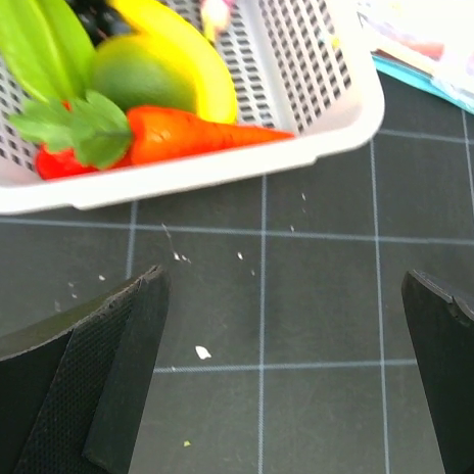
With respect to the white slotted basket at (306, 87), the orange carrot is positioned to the left in the frame.
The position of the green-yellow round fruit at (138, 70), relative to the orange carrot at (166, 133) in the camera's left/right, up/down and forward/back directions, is 2.2 centimeters left, 4.4 centimeters up and 1.0 centimeters forward.
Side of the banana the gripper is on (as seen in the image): right
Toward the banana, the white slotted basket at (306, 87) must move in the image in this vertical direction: up.
